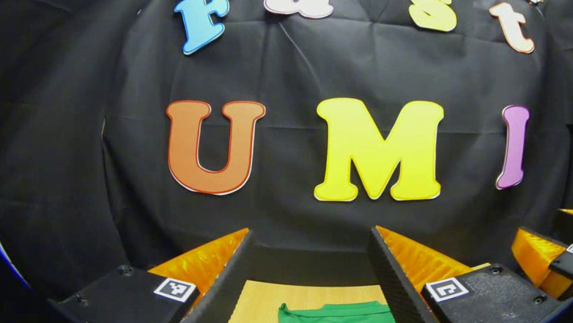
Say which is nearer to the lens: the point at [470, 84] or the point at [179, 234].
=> point at [470, 84]
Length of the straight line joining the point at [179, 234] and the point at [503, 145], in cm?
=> 102.2
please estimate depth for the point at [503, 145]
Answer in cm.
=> 45.9
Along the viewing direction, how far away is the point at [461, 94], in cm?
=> 48.8
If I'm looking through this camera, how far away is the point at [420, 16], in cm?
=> 51.1
